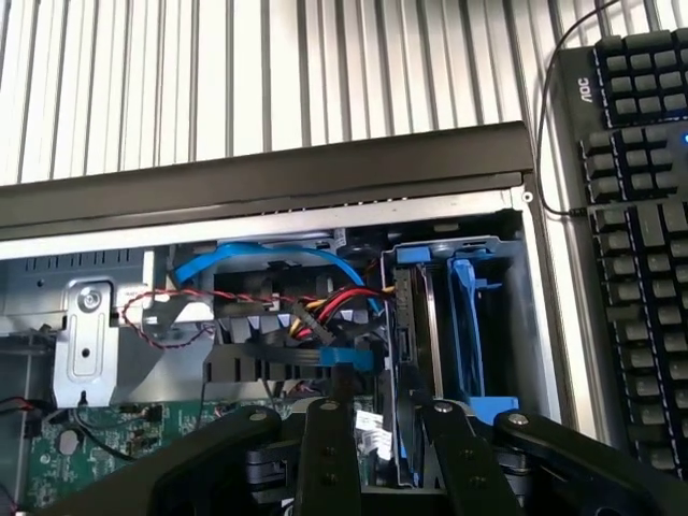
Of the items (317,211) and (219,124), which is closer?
(317,211)

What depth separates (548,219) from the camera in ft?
1.18

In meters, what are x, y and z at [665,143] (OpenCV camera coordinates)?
(0.252, -0.093, 0.327)

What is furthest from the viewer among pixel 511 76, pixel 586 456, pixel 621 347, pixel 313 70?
pixel 313 70

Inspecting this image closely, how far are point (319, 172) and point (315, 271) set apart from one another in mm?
80

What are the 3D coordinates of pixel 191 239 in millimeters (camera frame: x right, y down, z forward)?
(-79, -12, 219)

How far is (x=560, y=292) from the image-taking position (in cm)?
34.6

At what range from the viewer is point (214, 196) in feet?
0.72

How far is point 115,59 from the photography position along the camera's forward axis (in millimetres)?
472

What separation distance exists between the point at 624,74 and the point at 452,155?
24.8 cm

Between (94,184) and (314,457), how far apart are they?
22.0 centimetres

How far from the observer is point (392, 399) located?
26.4 centimetres

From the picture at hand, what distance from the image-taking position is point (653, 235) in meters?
0.31

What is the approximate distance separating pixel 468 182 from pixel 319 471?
0.16 meters

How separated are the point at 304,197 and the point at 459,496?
164 millimetres

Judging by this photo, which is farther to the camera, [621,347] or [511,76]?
[511,76]

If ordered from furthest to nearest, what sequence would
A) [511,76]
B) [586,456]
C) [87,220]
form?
1. [511,76]
2. [87,220]
3. [586,456]

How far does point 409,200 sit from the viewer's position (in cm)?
20.3

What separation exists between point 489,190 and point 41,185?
24.9 cm

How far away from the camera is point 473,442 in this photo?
8.7 cm

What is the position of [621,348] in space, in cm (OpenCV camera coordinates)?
(20.3, 6.3, 30.5)

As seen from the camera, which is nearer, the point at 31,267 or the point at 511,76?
the point at 31,267

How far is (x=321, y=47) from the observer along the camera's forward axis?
438 mm
